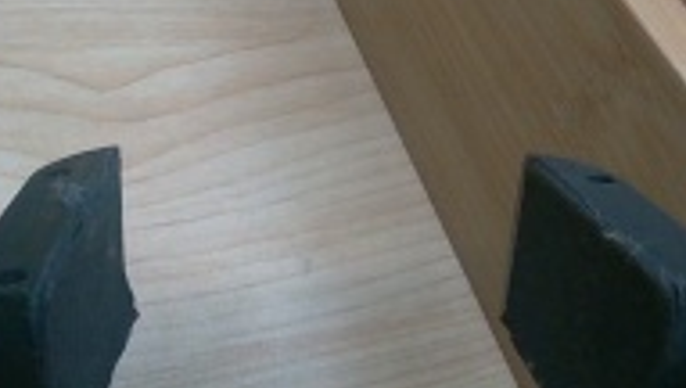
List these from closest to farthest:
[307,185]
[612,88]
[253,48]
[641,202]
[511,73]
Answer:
[641,202]
[612,88]
[511,73]
[307,185]
[253,48]

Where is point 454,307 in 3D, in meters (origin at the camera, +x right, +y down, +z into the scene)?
(0.024, 0.026, 0.181)

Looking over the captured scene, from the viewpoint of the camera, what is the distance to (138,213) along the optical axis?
0.556 feet

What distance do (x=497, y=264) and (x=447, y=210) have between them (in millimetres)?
21

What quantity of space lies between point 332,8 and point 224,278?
99mm

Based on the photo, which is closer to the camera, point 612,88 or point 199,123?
point 612,88

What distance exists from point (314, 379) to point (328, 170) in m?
0.055

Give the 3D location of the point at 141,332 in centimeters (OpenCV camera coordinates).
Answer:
(-4.1, 2.8, 15.4)

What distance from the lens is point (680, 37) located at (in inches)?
5.32

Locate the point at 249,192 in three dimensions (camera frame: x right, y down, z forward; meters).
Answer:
(-0.022, 0.000, 0.182)

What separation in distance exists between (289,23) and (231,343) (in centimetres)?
10.2

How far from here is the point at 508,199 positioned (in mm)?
172

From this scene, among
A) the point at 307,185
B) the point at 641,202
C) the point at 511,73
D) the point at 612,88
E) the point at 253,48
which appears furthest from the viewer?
the point at 253,48

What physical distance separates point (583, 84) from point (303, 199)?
6.8cm

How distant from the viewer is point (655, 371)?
0.078m

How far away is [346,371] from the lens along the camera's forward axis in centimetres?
16.3

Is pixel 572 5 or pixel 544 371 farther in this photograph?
pixel 572 5

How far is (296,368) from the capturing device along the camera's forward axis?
16.0cm

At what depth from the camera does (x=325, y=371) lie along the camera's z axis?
0.529ft

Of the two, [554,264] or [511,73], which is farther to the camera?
[511,73]

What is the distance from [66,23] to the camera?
0.197 meters

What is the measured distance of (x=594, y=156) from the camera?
0.484ft
